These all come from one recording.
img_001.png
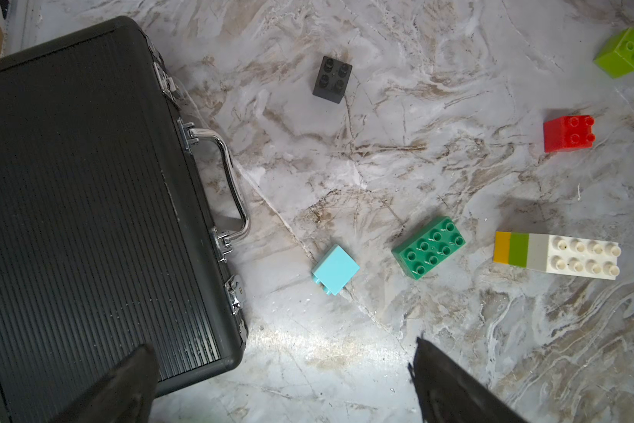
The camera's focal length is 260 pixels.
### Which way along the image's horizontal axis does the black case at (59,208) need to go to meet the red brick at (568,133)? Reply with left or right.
Right

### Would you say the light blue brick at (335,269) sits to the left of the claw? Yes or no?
No

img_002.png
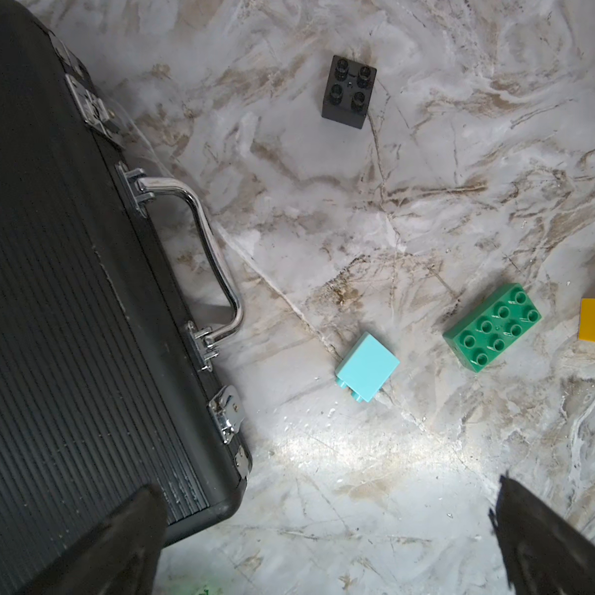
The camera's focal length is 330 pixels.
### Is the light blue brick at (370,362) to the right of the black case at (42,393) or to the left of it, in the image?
Right

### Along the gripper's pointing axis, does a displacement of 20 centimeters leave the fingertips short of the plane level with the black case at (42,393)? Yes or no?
No

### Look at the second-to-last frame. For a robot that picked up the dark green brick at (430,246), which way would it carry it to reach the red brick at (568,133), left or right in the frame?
Right

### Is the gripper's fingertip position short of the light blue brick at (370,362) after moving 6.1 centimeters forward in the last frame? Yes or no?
Yes

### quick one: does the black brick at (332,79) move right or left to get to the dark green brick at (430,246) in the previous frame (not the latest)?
Right

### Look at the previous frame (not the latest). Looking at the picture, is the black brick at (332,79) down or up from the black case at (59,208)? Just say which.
Up

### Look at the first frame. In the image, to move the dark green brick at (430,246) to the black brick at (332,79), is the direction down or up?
Up

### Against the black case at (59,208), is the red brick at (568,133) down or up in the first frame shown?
Up

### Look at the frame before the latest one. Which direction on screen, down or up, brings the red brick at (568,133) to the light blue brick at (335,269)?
Down

